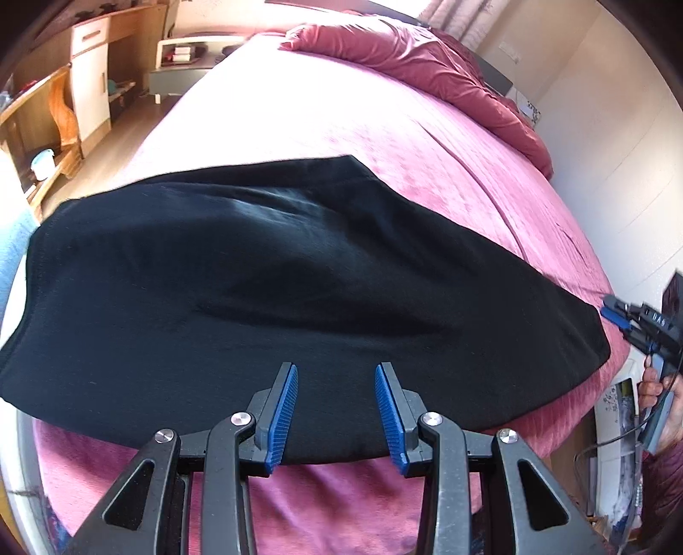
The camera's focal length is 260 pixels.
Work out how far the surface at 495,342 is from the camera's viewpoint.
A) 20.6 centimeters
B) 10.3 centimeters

A) 20.6 centimeters

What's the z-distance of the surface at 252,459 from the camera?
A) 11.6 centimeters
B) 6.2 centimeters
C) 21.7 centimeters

B) 6.2 centimeters

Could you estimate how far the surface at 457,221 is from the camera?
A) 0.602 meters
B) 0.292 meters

B) 0.292 meters

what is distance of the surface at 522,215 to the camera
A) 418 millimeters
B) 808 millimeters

A) 418 millimeters

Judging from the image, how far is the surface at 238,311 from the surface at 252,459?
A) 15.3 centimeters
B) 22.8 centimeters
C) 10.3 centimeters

C) 10.3 centimeters

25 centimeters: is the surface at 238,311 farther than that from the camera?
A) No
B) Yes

A) No

